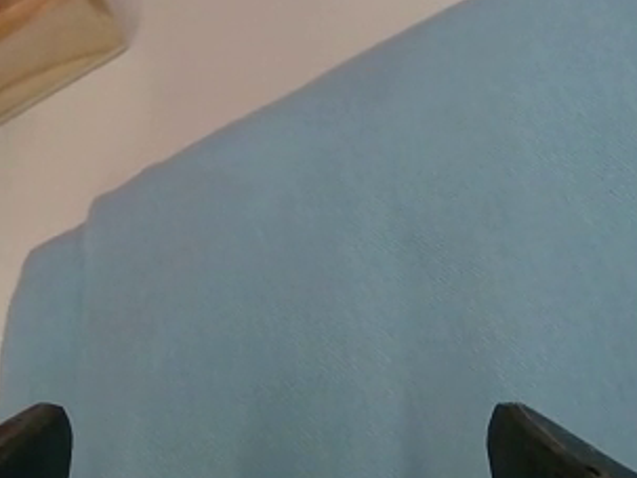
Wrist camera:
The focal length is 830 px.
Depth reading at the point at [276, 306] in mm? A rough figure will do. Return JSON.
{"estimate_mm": 250}

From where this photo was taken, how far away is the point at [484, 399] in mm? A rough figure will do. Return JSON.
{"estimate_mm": 229}

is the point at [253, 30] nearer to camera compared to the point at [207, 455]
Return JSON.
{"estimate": false}

